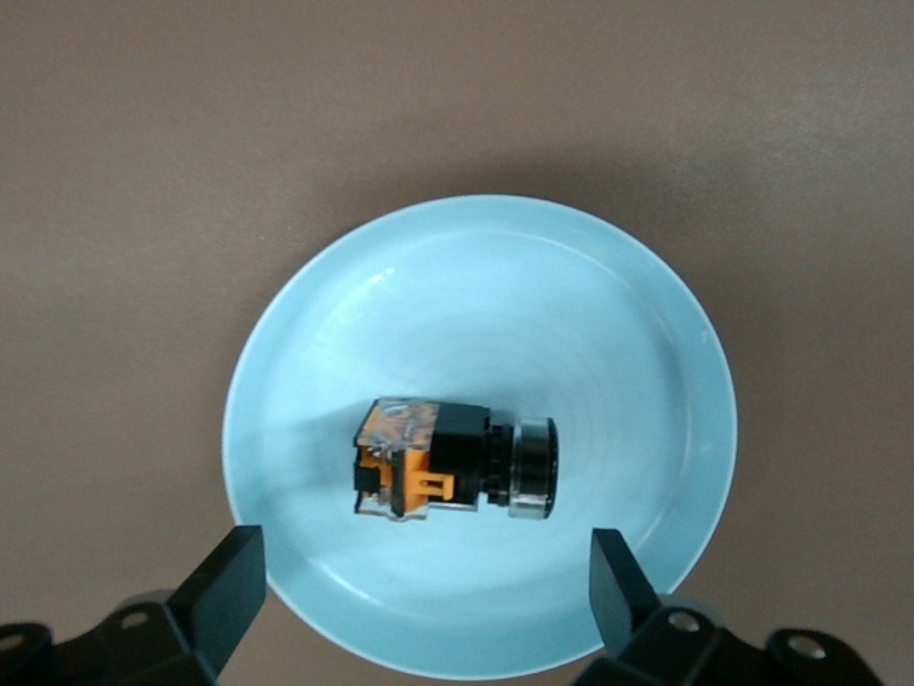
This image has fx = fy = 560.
- claw alignment to the plain pale blue plate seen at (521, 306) (centimeters): 3.2 to the right; 7.4 up
- tool tip to the plain pale blue plate along axis (centimeters): 4.4
